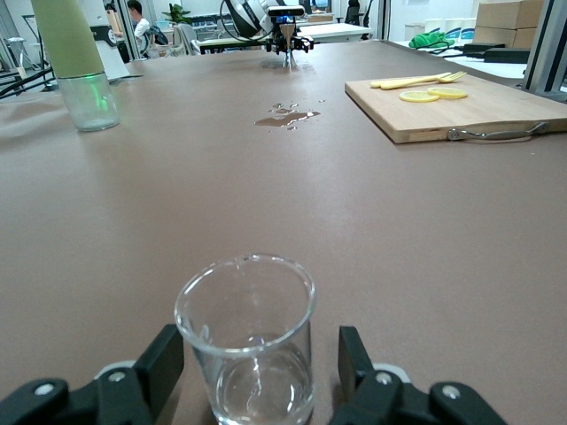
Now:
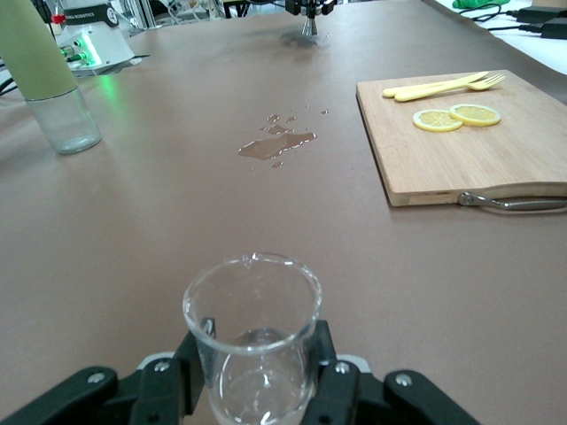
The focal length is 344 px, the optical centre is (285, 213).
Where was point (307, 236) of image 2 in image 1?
[333, 161]
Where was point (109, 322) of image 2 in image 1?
[178, 212]
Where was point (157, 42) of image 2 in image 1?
[147, 68]
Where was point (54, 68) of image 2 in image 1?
[87, 51]
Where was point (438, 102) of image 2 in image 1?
[416, 88]
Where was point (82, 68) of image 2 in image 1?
hidden
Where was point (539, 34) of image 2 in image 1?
[483, 60]
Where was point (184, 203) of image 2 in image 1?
[217, 151]
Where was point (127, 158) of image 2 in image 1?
[150, 131]
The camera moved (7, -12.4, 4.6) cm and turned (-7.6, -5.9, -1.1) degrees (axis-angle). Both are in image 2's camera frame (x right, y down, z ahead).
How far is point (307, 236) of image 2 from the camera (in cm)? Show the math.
Match in image 1: (333, 161)
Lens distortion: small
Without the rotation = (333, 161) rotated by (7.6, 5.9, 1.1) degrees = (373, 113)
Disparity in y = 113 - 236 = -123 px
Pixels from centre = 113 - 213 = -100 px
Depth = (focal length · move down - pixels from centre · move ahead) / disparity = (344 · (-12.4) - (-100) · 4.6) / (-123) = (-4265.6 - (-460)) / (-123) = -3805.6 / (-123) = 30.9 cm
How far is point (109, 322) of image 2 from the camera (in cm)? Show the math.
Match in image 1: (178, 212)
Lens distortion: small
Without the rotation = (178, 212) rotated by (7.6, 5.9, 1.1) degrees = (215, 165)
Disparity in y = 165 - 322 = -157 px
Pixels from centre = 165 - 213 = -48 px
Depth = (focal length · move down - pixels from centre · move ahead) / disparity = (344 · (-12.4) - (-48) · 4.6) / (-157) = (-4265.6 - (-220.8)) / (-157) = -4044.8 / (-157) = 25.8 cm
